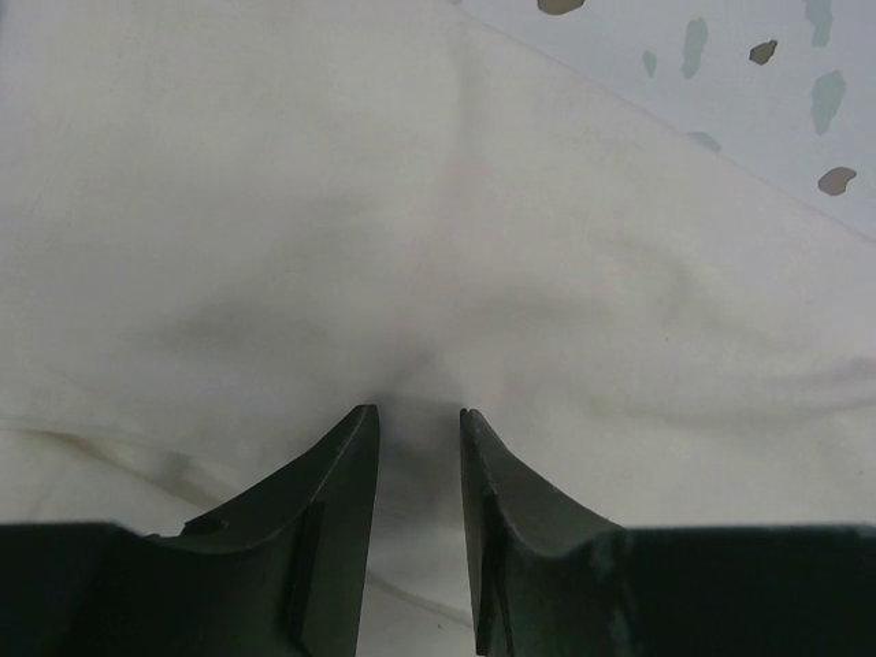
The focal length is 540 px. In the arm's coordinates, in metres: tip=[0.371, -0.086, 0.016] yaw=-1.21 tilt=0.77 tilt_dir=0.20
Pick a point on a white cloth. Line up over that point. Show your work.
White cloth: at (284, 212)
Where the gripper would land: (415, 417)
Offset right in the picture ≈ -0.035 m
Offset up in the picture ≈ 0.056 m
Picture right, in the arm's axes = (cos(yaw), sin(yaw)) = (cos(-1.21), sin(-1.21)) = (0.353, -0.936)
Picture up, in the arm's axes = (-sin(yaw), cos(yaw)) = (0.936, 0.353)
Move = offset right · picture right + offset up · picture up = -0.035 · (0.353, -0.936) + 0.056 · (0.936, 0.353) = (0.040, 0.053) m
Goal = tip + move = (0.371, -0.086) + (0.040, 0.053) = (0.411, -0.033) m
Length of the move = √(0.040² + 0.053²) = 0.066 m
Lined up before the move (within 0.02 m)? 0.066 ≥ 0.02, so no
